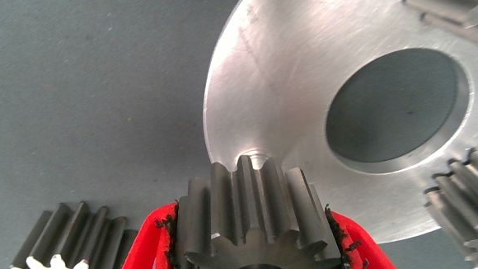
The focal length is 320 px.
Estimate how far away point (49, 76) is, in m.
0.113
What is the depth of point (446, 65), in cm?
11.2
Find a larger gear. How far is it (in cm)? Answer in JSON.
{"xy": [257, 252], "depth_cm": 7.6}
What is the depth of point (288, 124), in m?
0.117
